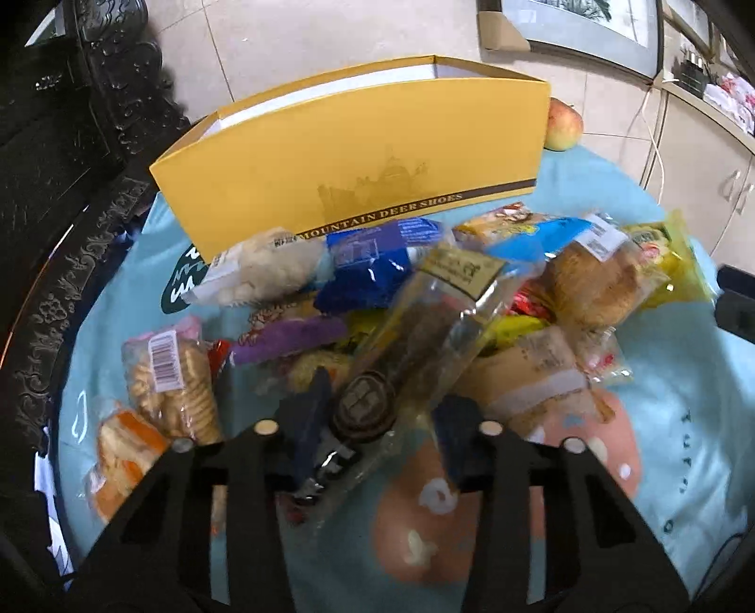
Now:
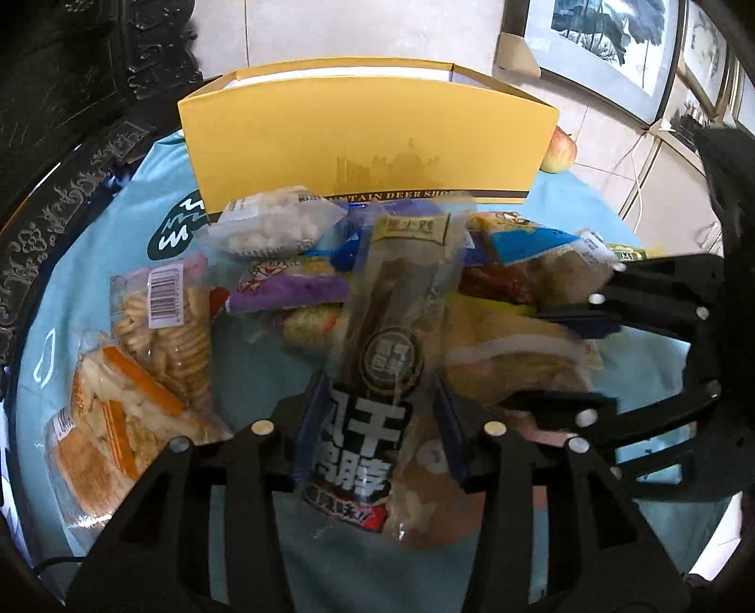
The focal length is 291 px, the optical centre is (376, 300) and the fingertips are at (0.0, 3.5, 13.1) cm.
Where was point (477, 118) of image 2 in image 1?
[458, 111]
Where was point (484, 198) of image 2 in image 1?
[487, 195]
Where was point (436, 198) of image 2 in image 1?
[433, 207]
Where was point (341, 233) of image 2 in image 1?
[332, 267]
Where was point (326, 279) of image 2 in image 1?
[322, 319]
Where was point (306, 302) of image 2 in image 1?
[304, 346]
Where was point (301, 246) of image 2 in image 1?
[287, 292]
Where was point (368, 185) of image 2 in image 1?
[357, 208]
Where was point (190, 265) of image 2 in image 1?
[184, 329]
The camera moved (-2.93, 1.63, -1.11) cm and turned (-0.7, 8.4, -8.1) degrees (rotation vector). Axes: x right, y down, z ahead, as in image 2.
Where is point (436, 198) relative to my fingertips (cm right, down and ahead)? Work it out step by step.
In image 1: (433, 207)
Lens distortion: small
With the camera's turn undone = (433, 207) rotated by (0.7, -8.4, 8.1) degrees = (402, 211)
Parallax in x = 402 - 436 = -34 px
Pixels from centre = 402 - 376 = 26 px
Depth = (focal length * move right - pixels from centre * move ahead) / parallax = (291 * (-2.93) - 26 * (-1.11)) / (-34) = (-852.63 - (-28.86)) / (-34) = -823.77 / (-34) = 24.2 cm
Right of the camera ~ 5.3 cm
Down from the camera ~ -9.1 cm
Offset = (right, down, depth) - fingertips = (5.3, -9.1, 24.2) - (0.0, 3.5, 13.1) = (5.3, -12.6, 11.1) cm
Is that point where the fingertips would close? no
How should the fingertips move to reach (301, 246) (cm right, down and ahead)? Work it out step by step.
In image 1: (287, 292)
Lens distortion: small
With the camera's turn undone = (287, 292) rotated by (0.7, -8.4, 8.1) degrees = (240, 272)
Parallax in x = 240 - 301 = -61 px
Pixels from centre = 240 - 376 = -136 px
Depth = (focal length * move right - pixels from centre * move ahead) / parallax = (291 * (-2.93) - (-136) * (-1.11)) / (-61) = (-852.63 - 150.96) / (-61) = -1003.59 / (-61) = 16.5 cm
Right of the camera ~ -4.4 cm
Down from the camera ~ -3.2 cm
Offset = (right, down, depth) - fingertips = (-4.4, -3.2, 16.5) - (0.0, 3.5, 13.1) = (-4.4, -6.7, 3.4) cm
Is that point where the fingertips would close? no
